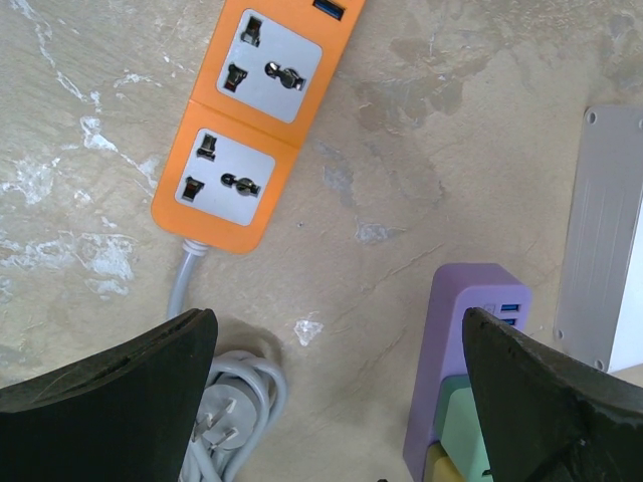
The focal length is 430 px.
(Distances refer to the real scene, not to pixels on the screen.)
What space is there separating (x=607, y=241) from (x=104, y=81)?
26.9 centimetres

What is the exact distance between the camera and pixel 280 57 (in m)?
0.18

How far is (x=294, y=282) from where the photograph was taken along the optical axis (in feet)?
0.80

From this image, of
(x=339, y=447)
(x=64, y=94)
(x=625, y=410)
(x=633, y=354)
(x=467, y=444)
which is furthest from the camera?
(x=339, y=447)

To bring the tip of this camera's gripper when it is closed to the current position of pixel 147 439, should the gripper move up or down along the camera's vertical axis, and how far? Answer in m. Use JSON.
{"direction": "down", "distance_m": 0.020}

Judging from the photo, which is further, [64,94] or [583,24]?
[583,24]

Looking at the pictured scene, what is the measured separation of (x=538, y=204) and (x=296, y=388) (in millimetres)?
187

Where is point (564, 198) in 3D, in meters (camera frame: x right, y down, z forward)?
(0.150, -0.026, 0.254)

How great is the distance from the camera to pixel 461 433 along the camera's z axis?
223 millimetres

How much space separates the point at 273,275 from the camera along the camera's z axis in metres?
0.24

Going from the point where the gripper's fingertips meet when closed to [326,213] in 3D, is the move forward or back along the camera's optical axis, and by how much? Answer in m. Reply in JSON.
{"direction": "forward", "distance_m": 0.086}

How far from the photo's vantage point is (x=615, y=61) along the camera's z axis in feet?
0.75

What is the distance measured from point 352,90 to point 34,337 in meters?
0.20

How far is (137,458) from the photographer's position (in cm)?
10.0

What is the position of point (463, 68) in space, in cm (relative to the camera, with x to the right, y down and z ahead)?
(7.4, -8.9, 21.8)

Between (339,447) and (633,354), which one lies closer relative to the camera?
(633,354)

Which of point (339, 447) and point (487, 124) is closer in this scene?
point (487, 124)

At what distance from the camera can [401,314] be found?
264mm

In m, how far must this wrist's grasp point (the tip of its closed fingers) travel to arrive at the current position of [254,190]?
0.08

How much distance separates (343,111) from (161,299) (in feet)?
0.45

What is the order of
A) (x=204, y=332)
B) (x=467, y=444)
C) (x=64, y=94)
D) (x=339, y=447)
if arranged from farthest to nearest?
(x=339, y=447)
(x=467, y=444)
(x=64, y=94)
(x=204, y=332)

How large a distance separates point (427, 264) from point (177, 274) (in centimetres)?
13.9

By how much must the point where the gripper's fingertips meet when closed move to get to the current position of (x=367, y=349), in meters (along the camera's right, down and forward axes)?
(0.023, 0.042, 0.120)

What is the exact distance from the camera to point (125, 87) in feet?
0.65

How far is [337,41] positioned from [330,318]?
150 mm

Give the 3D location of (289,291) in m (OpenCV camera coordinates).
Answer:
(-0.017, 0.029, 0.246)

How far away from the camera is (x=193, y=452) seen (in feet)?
0.77
